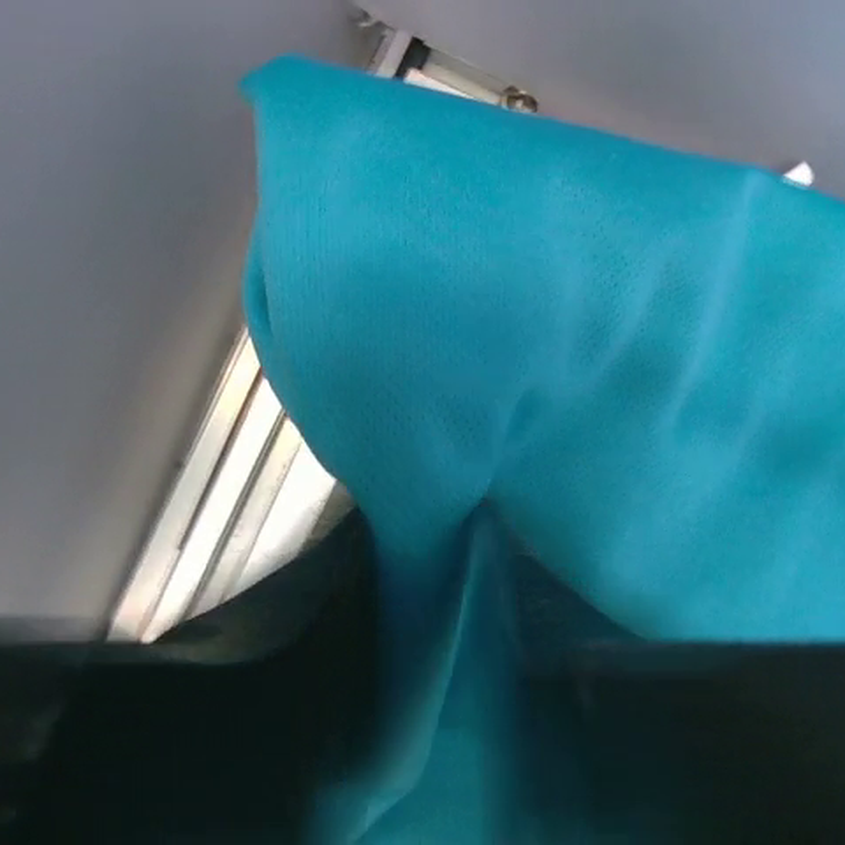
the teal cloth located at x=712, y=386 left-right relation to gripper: right
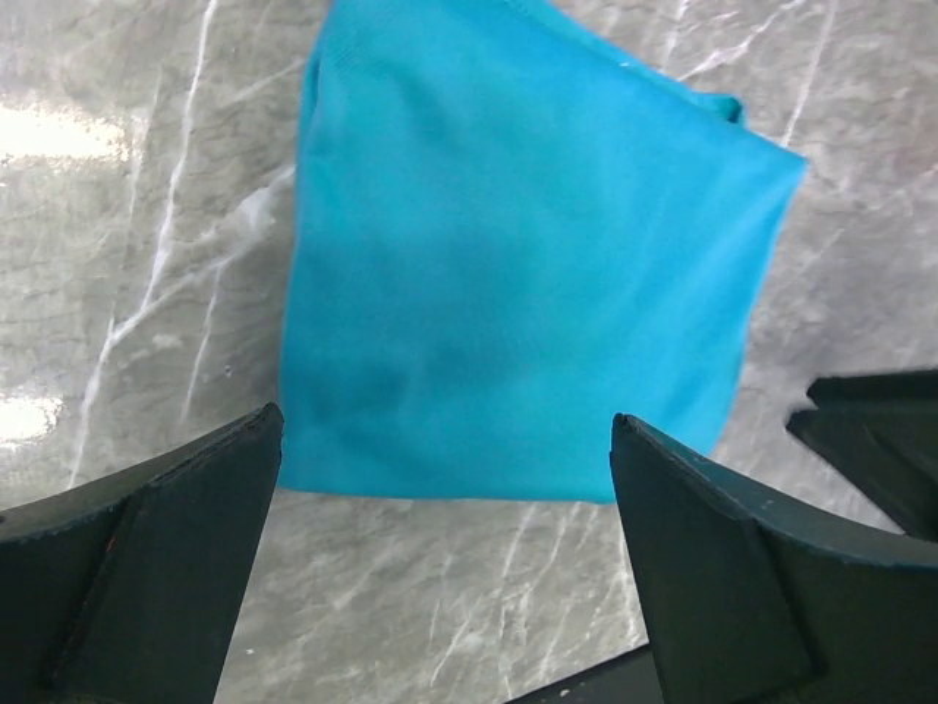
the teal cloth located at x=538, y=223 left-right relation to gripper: right
